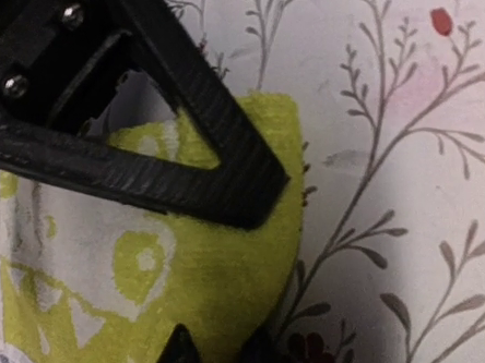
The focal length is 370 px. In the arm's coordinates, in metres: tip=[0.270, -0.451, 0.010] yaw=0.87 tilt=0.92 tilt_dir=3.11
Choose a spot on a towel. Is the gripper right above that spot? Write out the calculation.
Towel: at (94, 279)
Where the gripper would land: (237, 332)
Gap right in the picture ≈ -0.064 m
Gap up in the picture ≈ 0.010 m
Picture right, in the arm's axes = (cos(yaw), sin(yaw)) = (cos(0.87), sin(0.87)) = (0.645, 0.764)
Picture up, in the arm's axes = (-sin(yaw), cos(yaw)) = (-0.764, 0.645)
Move = gap right · picture right + gap up · picture up = -0.064 · (0.645, 0.764) + 0.010 · (-0.764, 0.645) = (-0.049, -0.042) m
Goal = tip + move = (0.270, -0.451) + (-0.049, -0.042) = (0.221, -0.493) m
Length of the move = √((-0.049)² + (-0.042)²) = 0.065 m
Lined up (within 0.02 m)? 0.065 ≥ 0.02, so no
